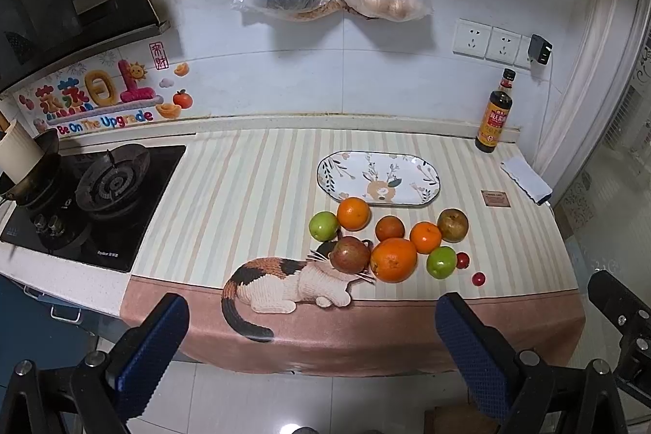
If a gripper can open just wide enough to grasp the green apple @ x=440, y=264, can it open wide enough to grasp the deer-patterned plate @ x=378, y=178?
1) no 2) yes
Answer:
1
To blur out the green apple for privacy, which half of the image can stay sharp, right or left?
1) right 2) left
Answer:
2
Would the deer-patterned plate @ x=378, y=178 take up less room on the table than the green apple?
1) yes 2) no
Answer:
2
